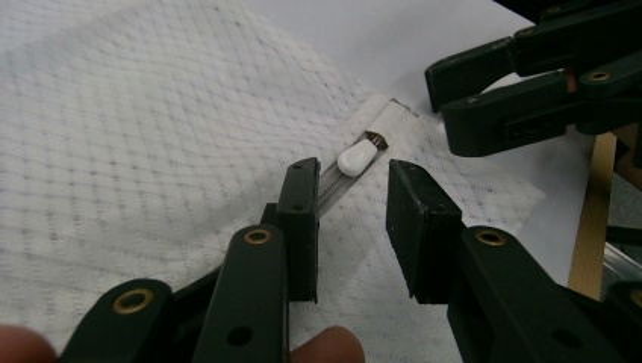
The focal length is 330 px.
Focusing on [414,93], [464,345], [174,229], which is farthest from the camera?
[414,93]

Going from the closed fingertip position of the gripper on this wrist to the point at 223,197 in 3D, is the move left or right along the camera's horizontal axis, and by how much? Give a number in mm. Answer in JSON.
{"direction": "left", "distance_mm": 43}

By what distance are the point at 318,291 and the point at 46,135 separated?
10.8cm

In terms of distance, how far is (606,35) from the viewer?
13.2cm

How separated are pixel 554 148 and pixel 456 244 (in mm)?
141

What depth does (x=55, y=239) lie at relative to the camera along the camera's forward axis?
94 millimetres

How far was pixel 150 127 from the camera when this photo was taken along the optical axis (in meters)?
0.125

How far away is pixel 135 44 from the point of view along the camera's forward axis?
0.465 ft

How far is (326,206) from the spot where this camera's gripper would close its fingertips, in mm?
10

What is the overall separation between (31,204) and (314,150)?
0.310 ft

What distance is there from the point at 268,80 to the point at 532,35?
0.382ft

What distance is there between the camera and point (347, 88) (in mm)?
163

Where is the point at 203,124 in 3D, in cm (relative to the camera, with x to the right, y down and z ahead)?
(-4.8, -2.3, 13.3)

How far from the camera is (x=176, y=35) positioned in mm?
149

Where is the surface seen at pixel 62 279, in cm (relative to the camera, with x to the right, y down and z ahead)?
(-6.8, 2.6, 8.6)

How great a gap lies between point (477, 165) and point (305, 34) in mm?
112

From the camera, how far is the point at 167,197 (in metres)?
0.113

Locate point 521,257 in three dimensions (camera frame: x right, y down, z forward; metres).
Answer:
(0.038, 0.015, 0.063)

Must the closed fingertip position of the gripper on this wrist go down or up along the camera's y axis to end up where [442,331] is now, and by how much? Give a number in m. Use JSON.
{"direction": "down", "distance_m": 0.042}

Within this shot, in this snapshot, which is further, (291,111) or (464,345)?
(291,111)

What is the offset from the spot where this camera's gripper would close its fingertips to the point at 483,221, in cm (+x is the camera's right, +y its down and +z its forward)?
(5.6, 1.4, 2.1)

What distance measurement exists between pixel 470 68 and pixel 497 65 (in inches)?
0.47

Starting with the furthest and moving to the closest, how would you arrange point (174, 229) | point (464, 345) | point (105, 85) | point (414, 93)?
point (414, 93), point (105, 85), point (174, 229), point (464, 345)

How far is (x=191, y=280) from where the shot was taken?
0.091m

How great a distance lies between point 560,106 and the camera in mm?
111

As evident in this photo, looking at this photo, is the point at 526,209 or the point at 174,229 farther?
the point at 526,209
